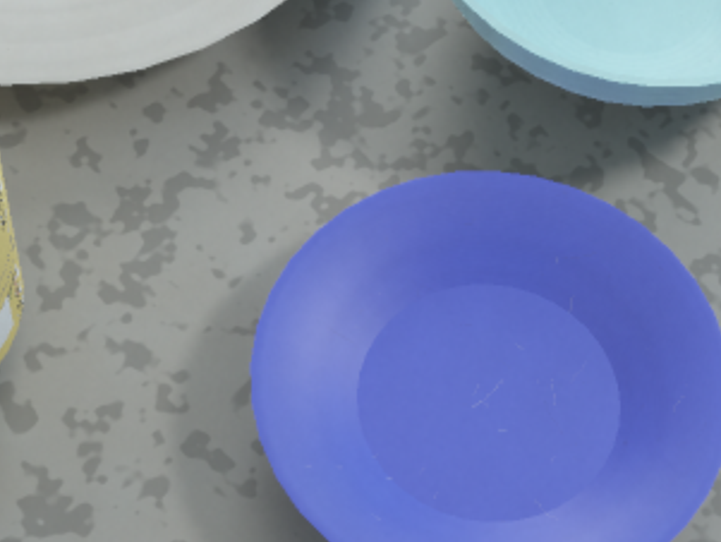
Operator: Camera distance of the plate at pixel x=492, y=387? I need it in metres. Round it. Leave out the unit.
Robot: 0.62
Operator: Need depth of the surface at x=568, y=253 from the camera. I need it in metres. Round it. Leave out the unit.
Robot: 0.64
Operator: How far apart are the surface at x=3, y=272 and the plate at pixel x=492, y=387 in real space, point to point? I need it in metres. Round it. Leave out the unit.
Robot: 0.15
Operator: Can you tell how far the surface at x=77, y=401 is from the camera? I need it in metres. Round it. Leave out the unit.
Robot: 0.62
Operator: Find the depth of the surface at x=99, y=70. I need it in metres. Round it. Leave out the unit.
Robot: 0.65
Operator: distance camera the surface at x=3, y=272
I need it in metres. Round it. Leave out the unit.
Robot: 0.59
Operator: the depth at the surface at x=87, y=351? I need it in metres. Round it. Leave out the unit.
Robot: 0.63
